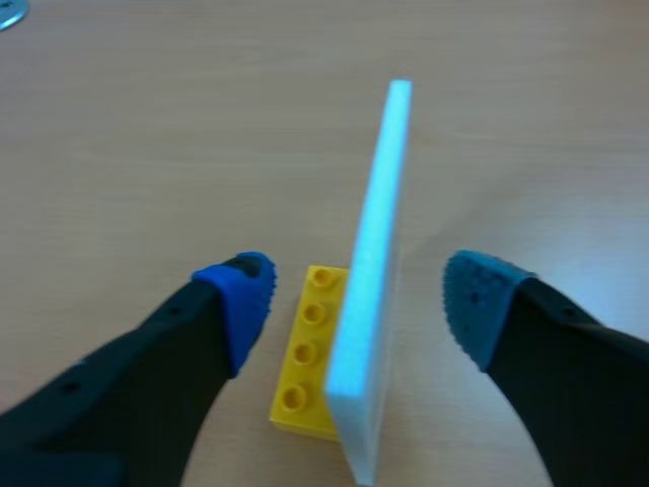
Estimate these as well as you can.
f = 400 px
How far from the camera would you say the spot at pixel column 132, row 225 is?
Approximately 217 millimetres.
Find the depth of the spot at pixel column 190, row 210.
Approximately 218 millimetres.
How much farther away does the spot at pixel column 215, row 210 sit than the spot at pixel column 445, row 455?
Approximately 75 millimetres.
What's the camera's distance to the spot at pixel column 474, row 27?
Approximately 284 millimetres.
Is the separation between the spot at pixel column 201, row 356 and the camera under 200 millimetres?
Yep.
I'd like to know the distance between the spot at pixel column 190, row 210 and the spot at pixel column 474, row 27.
Approximately 237 millimetres.
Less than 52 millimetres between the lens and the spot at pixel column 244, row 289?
Nope.
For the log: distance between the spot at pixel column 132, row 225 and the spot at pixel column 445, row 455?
Approximately 188 millimetres.
